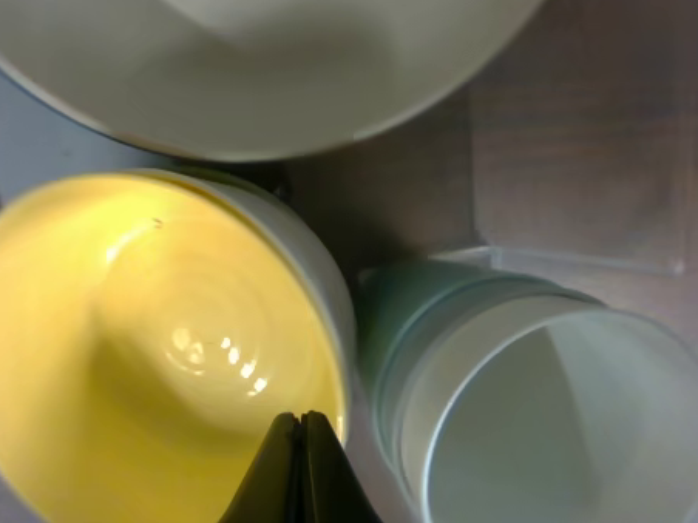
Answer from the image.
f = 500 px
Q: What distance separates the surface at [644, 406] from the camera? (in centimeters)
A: 14.3 centimeters
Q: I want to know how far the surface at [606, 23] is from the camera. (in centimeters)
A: 24.4 centimeters
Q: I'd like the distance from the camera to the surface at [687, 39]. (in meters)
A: 0.255 meters
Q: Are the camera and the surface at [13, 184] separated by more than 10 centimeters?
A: yes
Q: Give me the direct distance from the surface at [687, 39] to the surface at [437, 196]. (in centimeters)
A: 14.5 centimeters
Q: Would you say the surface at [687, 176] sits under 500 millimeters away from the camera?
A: yes
